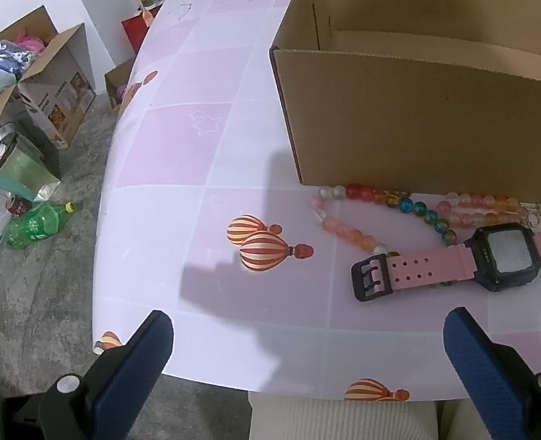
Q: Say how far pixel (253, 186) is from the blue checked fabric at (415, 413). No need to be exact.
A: I can't tell, because I don't see any blue checked fabric.
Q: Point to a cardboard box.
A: (473, 128)
